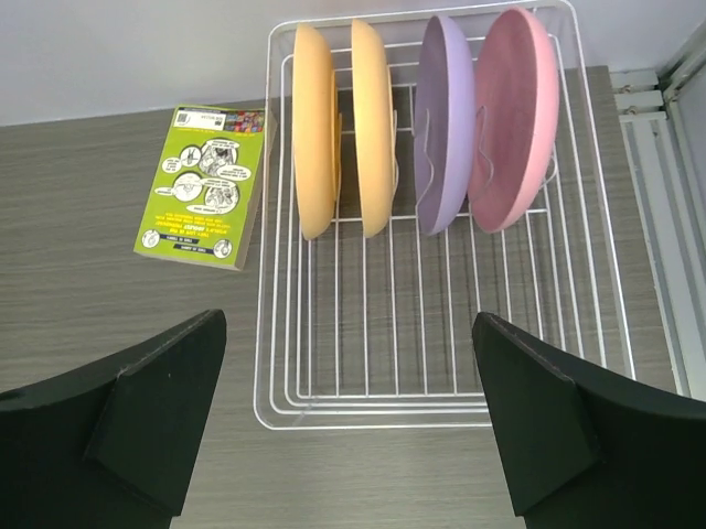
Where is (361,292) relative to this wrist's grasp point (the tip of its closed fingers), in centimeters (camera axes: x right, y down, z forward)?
(1.0, 1.4, 33.8)

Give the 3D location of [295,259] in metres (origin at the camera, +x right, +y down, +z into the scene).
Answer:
(-0.069, -0.005, 0.505)

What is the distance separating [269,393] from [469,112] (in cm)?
34.5

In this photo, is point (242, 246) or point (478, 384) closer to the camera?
point (478, 384)

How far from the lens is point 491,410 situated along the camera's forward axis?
12.9 cm

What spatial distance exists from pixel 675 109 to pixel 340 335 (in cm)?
49.6

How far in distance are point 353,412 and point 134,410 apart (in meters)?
0.39

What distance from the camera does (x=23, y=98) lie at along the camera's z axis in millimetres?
539

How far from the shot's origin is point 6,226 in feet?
1.81

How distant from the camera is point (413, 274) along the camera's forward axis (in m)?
0.49

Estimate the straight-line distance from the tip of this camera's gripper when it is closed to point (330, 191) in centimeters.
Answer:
23.5

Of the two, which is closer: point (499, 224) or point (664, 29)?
point (499, 224)

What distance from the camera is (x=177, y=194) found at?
51.3cm

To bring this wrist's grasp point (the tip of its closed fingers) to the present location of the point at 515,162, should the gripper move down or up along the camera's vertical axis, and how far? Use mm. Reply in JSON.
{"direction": "up", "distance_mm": 99}

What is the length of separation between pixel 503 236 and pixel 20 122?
656 millimetres

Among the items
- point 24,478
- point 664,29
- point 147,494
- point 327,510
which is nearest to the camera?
point 24,478

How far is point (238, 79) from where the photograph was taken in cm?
52.6

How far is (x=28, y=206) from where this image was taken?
1.828ft

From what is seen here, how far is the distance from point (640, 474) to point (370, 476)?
42.5 cm

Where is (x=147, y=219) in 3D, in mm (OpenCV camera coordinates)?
(-246, -52, 510)

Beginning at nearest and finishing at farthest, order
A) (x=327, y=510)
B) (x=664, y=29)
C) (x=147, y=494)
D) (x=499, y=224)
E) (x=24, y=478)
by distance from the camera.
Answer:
(x=24, y=478), (x=147, y=494), (x=499, y=224), (x=327, y=510), (x=664, y=29)

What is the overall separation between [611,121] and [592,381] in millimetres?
533

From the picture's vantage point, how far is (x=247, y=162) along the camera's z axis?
512mm

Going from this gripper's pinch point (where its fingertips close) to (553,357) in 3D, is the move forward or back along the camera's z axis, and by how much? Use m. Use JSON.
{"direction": "back", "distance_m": 0.051}

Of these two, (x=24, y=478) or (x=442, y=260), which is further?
(x=442, y=260)

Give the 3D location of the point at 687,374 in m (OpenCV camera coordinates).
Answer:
(0.341, 0.113, 0.438)

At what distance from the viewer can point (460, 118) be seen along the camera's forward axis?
1.038 ft
